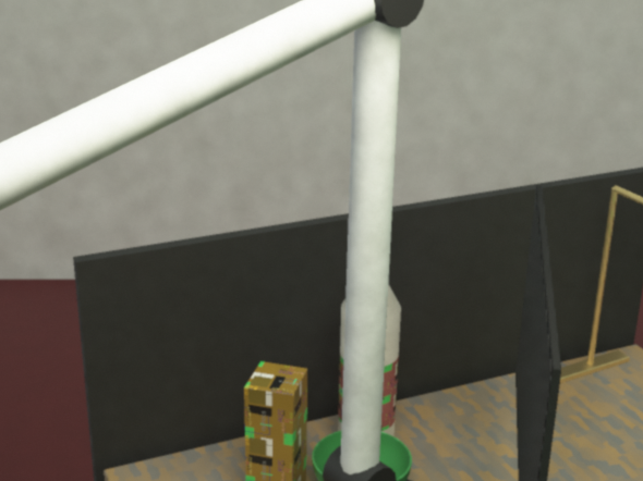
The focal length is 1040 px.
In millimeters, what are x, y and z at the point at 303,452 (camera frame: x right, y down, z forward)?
(-26, 304, 1481)

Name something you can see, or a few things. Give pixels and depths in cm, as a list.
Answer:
- box (276, 434): 141.3 cm

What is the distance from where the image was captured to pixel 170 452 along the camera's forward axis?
62.88 inches

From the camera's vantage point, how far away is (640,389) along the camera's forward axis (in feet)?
5.806

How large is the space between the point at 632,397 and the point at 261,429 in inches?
27.16

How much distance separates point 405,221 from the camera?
161.4cm

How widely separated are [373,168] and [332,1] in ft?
0.632

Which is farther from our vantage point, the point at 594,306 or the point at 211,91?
the point at 594,306

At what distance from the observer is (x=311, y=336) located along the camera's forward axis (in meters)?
1.623

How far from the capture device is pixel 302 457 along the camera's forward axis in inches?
58.21

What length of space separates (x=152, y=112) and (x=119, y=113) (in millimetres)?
30

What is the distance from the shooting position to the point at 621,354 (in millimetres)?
1853

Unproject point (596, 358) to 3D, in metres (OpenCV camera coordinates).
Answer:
(0.488, 0.210, 1.838)

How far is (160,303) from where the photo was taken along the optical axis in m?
1.490

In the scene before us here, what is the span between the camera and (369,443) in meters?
1.249

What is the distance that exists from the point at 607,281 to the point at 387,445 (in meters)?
0.567
